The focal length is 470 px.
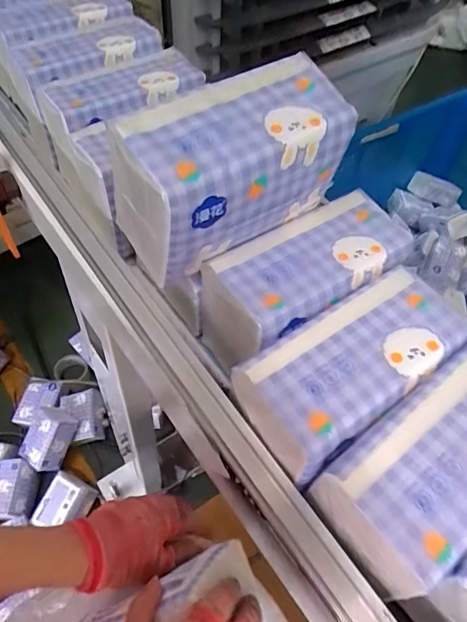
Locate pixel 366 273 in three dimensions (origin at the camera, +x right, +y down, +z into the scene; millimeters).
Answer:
(77, -21, 268)

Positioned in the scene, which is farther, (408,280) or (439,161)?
(439,161)

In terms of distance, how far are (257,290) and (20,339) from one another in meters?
1.336

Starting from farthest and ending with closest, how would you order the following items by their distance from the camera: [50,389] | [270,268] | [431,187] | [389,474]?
[431,187] > [50,389] > [270,268] > [389,474]

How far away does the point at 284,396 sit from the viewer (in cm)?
21.8

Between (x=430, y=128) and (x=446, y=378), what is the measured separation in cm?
114.0

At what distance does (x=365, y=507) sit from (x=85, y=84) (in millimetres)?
340

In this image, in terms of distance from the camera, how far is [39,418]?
1.117 metres

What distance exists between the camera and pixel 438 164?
4.194 ft

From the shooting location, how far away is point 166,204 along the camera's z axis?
0.203m

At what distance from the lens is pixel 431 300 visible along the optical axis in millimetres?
253

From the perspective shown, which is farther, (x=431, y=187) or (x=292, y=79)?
(x=431, y=187)

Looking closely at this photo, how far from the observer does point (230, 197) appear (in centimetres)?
22.2

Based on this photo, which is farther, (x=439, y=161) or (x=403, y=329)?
(x=439, y=161)

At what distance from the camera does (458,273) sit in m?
1.169

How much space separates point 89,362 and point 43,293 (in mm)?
271

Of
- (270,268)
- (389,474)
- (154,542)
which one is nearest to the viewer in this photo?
(389,474)

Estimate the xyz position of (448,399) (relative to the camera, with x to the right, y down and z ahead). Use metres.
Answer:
(0.103, 0.042, 0.223)

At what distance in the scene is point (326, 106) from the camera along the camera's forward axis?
0.798ft

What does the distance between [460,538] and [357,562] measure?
52 millimetres

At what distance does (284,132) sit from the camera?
0.748ft

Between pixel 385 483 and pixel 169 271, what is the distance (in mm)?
152

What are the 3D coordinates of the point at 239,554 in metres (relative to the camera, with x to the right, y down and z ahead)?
(0.005, 0.199, 0.380)
